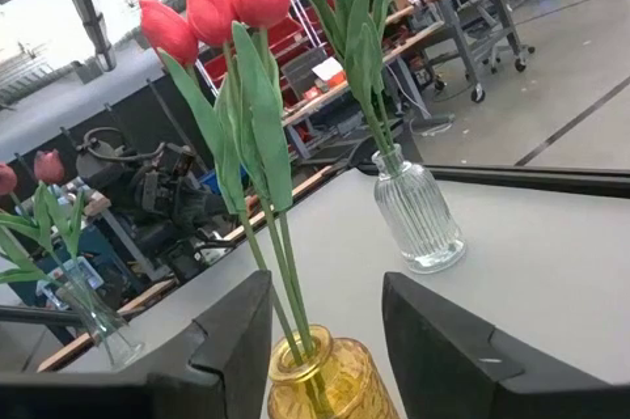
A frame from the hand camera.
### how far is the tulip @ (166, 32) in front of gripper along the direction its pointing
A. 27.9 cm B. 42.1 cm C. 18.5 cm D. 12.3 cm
C.

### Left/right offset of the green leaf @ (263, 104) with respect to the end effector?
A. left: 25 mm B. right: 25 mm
A.

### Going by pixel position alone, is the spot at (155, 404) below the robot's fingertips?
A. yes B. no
A.

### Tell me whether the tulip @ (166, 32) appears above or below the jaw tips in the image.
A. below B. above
B.

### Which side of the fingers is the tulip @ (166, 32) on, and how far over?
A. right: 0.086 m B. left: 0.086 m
B.

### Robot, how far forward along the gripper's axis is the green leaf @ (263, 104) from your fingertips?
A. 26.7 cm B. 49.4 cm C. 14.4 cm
C.

